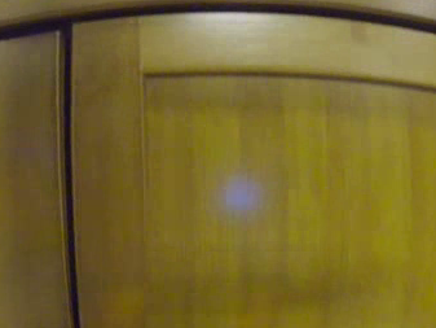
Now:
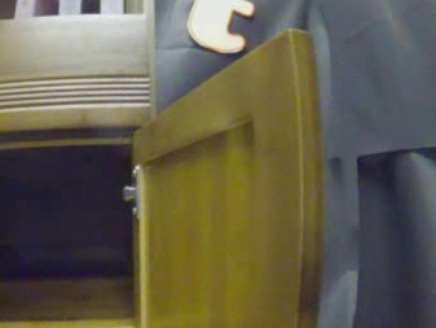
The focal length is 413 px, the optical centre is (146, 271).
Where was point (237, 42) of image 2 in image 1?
hidden
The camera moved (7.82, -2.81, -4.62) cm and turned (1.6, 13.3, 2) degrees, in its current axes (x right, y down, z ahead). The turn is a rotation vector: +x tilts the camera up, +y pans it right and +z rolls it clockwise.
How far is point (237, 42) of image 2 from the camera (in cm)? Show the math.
Same point in image 1: hidden, so can't triangulate
Depth by eye ≈ 101.2 cm
